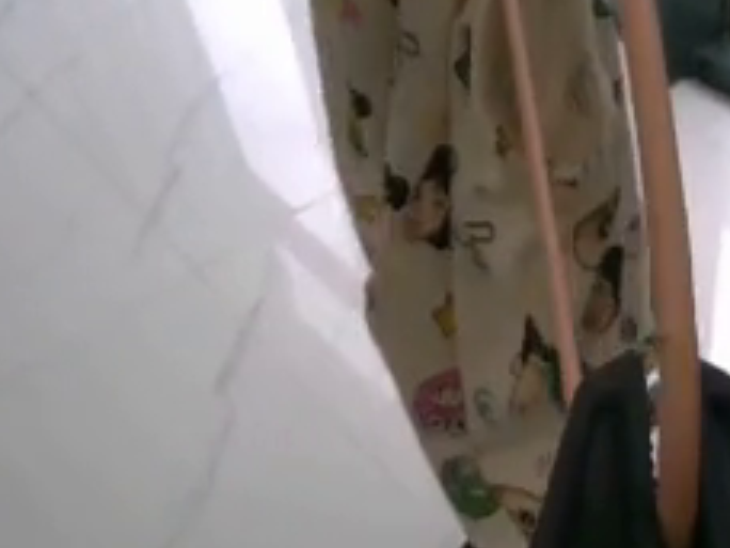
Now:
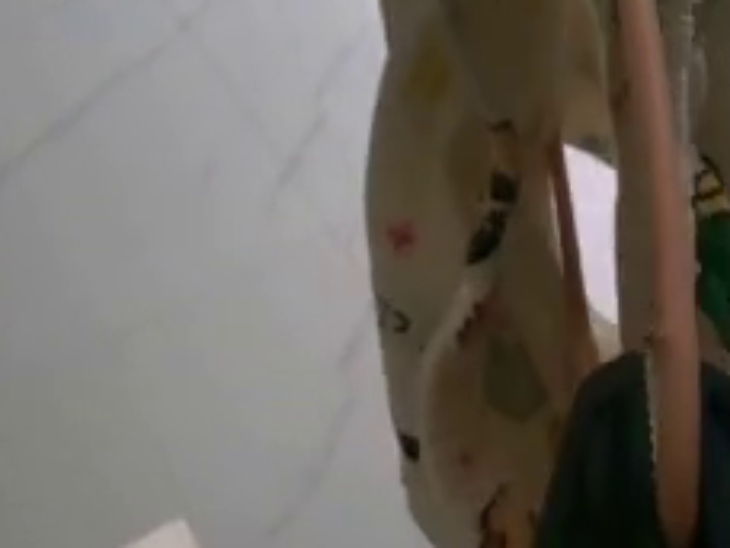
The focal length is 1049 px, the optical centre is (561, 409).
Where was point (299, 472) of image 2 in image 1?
[189, 492]
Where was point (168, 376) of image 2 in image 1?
[50, 416]
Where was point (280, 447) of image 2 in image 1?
[168, 470]
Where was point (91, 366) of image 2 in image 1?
out of view
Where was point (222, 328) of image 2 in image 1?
[101, 367]
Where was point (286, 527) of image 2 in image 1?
[180, 542]
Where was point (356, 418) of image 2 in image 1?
[241, 437]
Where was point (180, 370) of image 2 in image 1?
[62, 409]
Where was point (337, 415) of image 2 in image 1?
[222, 436]
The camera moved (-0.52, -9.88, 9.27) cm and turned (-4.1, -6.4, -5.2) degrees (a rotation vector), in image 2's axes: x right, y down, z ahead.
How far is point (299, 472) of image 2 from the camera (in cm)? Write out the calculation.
Same point in image 1: (189, 492)
Lens distortion: small
Without the rotation = (189, 492) rotated by (4.1, 6.4, 5.2) degrees = (315, 388)
Parallax in y = 388 - 472 = -84 px
Pixels from centre = 388 - 409 = -21 px
Depth = (focal length · move down - pixels from centre · move ahead) / parallax = (1049 · (-9.88) - (-21) · 9.27) / (-84) = (-10364.12 - (-194.67)) / (-84) = -10169.45 / (-84) = 121.1 cm
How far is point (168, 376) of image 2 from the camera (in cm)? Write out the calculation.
Same point in image 1: (50, 416)
Lens distortion: small
Without the rotation = (50, 416) rotated by (4.1, 6.4, 5.2) degrees = (191, 303)
Parallax in y = 303 - 376 = -73 px
Pixels from centre = 303 - 409 = -106 px
Depth = (focal length · move down - pixels from centre · move ahead) / parallax = (1049 · (-9.88) - (-106) · 9.27) / (-73) = (-10364.12 - (-982.62)) / (-73) = -9381.5 / (-73) = 128.5 cm
